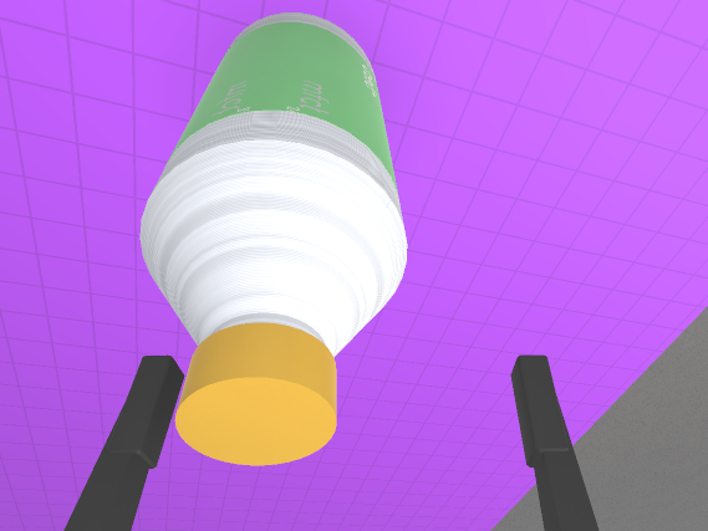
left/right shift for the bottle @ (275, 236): 15 mm to the left
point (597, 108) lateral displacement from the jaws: 110 mm to the right
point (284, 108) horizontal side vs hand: left
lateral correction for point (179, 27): 76 mm to the left
